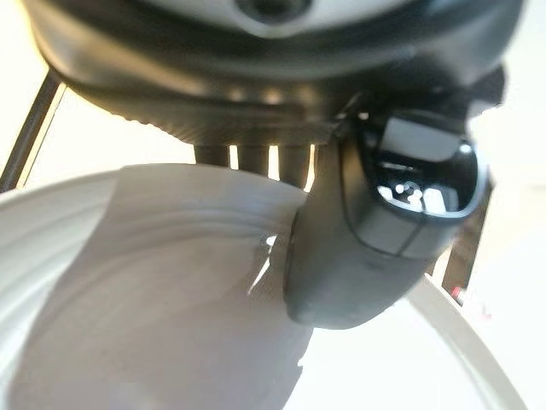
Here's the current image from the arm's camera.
What is the distance between the surface at (188, 228) and the surface at (229, 354), measured point to point?

The distance is about 4.3 cm.

Estimate the real-world distance between the surface at (112, 171) and the surface at (314, 211).

Looks like 5.8 cm.

please estimate depth for the surface at (91, 312)

7.9 cm or so.

How far apart, point to point, are the surface at (244, 202) and the surface at (339, 348)?

That's roughly 6.2 cm.

Quick one: depth of the surface at (188, 228)?

Roughly 9.0 cm.

